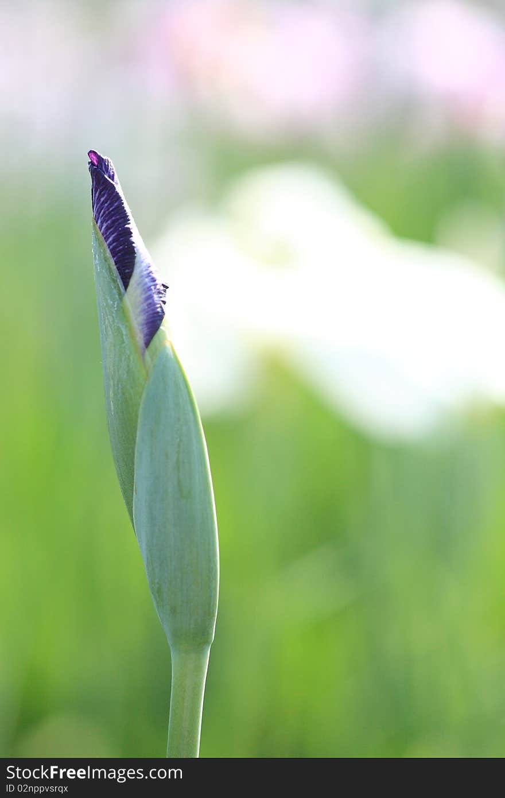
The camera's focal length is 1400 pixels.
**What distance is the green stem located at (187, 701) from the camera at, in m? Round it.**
It's roughly 0.26 meters from the lens.

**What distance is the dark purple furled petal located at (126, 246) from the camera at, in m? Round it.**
It's roughly 0.27 meters from the lens.

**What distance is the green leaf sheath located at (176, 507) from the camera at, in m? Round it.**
It's roughly 0.27 meters from the lens.

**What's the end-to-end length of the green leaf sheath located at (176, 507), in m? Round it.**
It measures roughly 0.06 meters.

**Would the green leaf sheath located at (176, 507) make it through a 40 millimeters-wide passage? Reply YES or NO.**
YES.

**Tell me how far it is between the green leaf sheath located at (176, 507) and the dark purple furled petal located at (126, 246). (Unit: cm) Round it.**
Looks like 5 centimeters.

